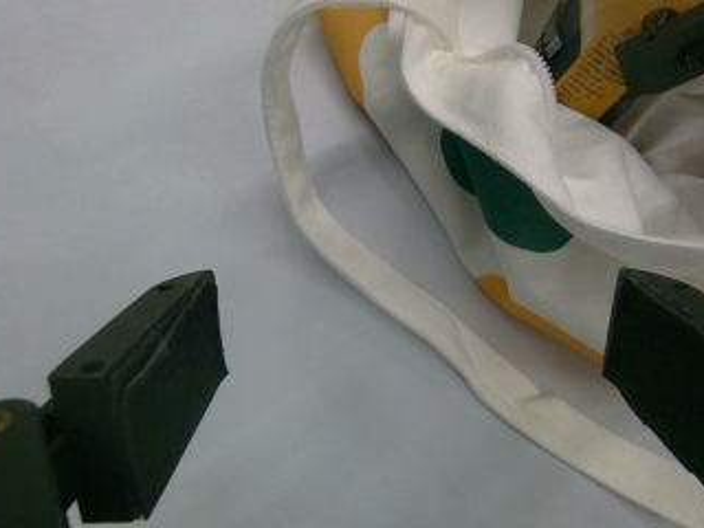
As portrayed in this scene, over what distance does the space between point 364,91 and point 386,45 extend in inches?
0.98

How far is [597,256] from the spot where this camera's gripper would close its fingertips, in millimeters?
105

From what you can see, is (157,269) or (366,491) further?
(157,269)

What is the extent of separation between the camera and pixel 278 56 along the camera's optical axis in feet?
0.601

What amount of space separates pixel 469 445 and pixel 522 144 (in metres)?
0.136

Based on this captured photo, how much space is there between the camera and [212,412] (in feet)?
0.620

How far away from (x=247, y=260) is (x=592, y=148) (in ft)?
0.490

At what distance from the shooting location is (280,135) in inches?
7.66

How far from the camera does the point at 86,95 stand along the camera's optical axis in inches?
9.32

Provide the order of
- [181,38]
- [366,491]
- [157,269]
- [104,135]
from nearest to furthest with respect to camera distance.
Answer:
[366,491], [157,269], [104,135], [181,38]

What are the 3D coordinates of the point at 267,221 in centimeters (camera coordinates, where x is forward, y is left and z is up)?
(22.9, 4.0, 2.0)

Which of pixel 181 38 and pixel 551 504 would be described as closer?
pixel 551 504

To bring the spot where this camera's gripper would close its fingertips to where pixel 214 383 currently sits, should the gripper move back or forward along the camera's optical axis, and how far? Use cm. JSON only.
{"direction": "back", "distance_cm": 1.8}

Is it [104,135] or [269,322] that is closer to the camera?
[269,322]

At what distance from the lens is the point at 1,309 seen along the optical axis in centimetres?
19.0

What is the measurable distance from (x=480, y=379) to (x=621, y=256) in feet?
0.366

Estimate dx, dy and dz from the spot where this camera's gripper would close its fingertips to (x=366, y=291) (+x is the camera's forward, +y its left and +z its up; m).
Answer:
(0.101, 0.007, -0.005)

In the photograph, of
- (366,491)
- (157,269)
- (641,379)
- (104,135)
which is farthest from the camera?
(104,135)

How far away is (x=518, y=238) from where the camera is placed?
189mm

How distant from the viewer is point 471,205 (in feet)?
0.750

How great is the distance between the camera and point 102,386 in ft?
0.205

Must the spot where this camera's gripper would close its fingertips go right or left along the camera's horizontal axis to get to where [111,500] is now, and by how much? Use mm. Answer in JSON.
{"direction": "left", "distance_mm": 47}

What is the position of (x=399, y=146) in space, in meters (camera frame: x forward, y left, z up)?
(0.244, -0.024, 0.060)

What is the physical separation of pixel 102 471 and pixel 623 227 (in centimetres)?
15.7

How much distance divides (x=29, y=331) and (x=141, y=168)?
0.085 meters

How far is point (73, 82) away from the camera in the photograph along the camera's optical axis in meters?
0.238

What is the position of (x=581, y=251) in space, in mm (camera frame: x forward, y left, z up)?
(181, -89, 5)
